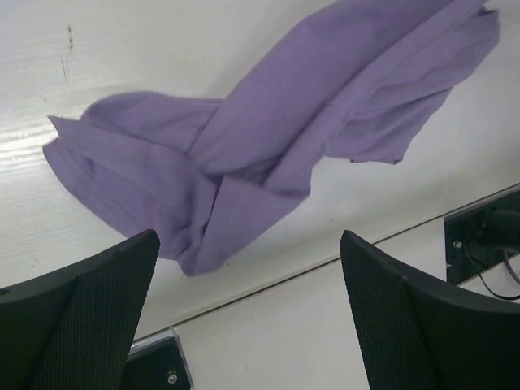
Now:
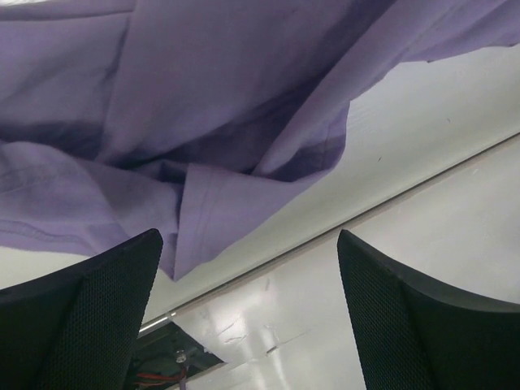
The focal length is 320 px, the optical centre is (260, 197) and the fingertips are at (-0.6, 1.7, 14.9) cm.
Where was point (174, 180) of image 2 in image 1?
[215, 182]
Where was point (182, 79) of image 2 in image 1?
[233, 136]
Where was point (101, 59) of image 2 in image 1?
[201, 120]
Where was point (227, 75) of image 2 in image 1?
[252, 140]
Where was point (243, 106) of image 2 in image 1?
[256, 157]
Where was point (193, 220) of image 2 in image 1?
[220, 218]
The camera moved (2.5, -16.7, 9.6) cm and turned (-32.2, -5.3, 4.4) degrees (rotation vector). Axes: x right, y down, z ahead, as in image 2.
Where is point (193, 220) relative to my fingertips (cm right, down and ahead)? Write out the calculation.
In image 1: (220, 218)
Lens distortion: small
Corrected for the turn = (220, 218) rotated by (32.2, 5.3, -4.4) degrees = (242, 27)
Parallax in y = 27 - 220 = -193 px
Pixels from centre = 27 - 197 = -170 px
Depth = (focal length * move down - pixels from centre * move ahead) / parallax = (320 * (-16.7) - (-170) * 9.6) / (-193) = (-5344 - (-1632)) / (-193) = -3712 / (-193) = 19.2 cm
Right of the camera = (x - centre x) * depth / focal length = (193 - 260) * 19.2 / 320 = -4.0 cm
Down from the camera = (y - centre y) * depth / focal length = (220 - 197) * 19.2 / 320 = 1.4 cm
From the fingertips = (right, down, depth) - fingertips = (-4.0, 1.4, 19.2) - (-0.6, 1.7, 14.9) = (-3.4, -0.3, 4.3) cm
Is that point where the fingertips would close? no
